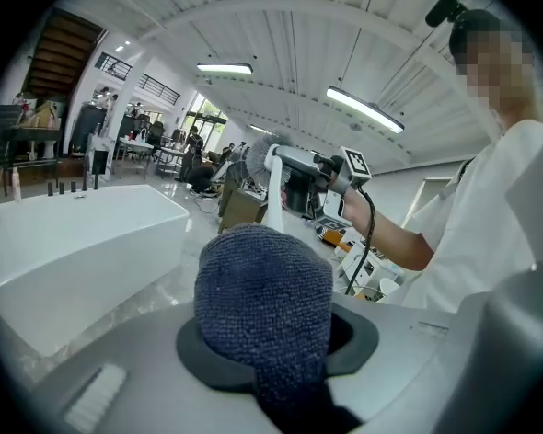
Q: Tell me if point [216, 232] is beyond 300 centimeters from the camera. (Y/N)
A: N
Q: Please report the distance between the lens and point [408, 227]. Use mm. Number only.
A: 2046
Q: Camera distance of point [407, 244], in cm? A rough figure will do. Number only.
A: 23
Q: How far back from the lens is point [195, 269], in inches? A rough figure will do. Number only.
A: 44
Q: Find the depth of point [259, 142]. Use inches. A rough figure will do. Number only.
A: 9
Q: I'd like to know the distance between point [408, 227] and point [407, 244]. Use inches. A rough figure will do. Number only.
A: 118
